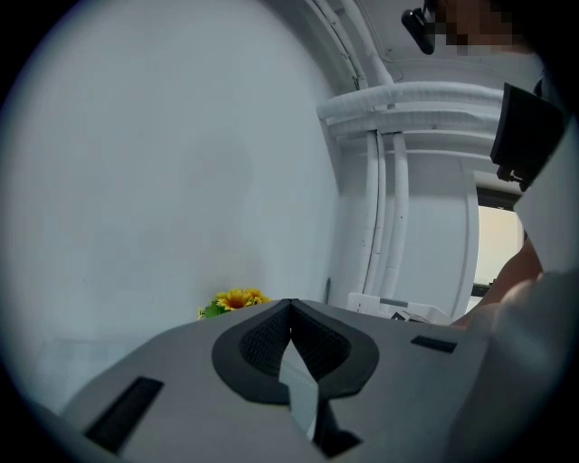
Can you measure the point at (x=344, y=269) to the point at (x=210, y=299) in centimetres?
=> 104.3
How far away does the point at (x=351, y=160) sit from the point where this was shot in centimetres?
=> 112.7
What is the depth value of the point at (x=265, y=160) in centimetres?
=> 50.9
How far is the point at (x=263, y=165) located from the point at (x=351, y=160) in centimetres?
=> 100.7
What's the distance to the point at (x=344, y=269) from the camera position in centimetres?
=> 112.0
